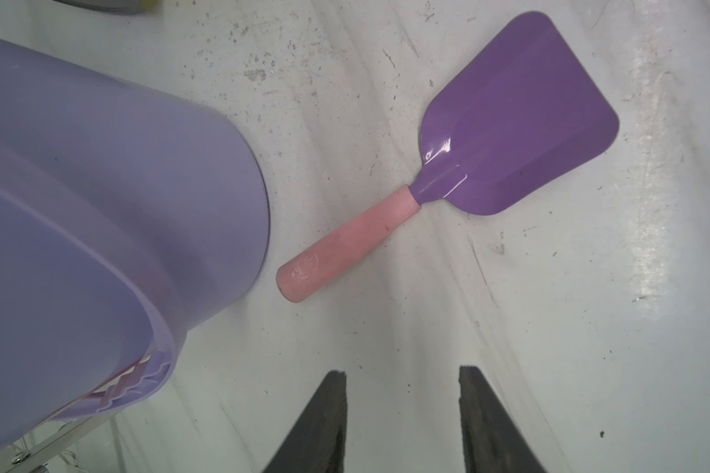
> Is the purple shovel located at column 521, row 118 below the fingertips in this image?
no
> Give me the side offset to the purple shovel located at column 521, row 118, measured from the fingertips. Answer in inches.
2.6 inches right
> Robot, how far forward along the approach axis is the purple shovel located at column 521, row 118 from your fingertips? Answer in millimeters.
96 millimeters
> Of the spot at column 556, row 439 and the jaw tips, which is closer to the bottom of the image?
the spot at column 556, row 439
